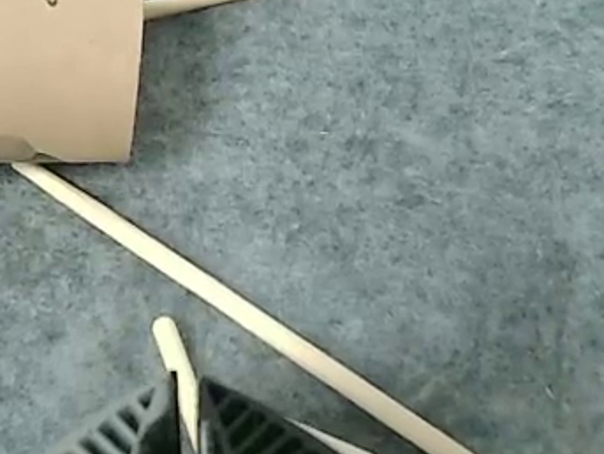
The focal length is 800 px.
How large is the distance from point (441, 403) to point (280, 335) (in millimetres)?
35

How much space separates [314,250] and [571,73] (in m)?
0.075

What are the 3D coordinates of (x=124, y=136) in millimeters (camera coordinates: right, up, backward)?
(-35, 18, -154)

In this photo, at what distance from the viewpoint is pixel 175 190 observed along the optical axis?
0.553 feet

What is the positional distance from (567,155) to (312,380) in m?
0.077

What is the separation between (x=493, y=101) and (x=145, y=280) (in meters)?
0.088

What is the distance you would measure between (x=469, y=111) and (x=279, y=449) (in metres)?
0.104

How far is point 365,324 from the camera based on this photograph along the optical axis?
16.3cm

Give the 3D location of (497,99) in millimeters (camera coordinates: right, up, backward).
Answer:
(44, 29, -185)

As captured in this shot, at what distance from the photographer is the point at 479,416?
0.160 meters

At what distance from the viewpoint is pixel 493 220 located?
17.5 cm

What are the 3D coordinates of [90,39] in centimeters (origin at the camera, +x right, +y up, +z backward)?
(-3.8, 3.4, -14.3)

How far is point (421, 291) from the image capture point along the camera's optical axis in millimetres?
167

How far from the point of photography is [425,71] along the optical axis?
7.32 inches

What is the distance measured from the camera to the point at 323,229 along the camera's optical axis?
169 mm

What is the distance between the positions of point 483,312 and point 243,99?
0.226 feet

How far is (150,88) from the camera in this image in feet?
0.580

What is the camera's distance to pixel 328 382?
0.155 m
